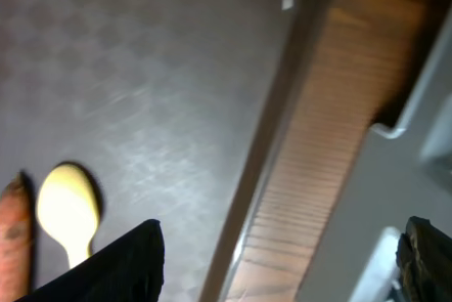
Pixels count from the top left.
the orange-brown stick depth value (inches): 7.6
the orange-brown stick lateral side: left
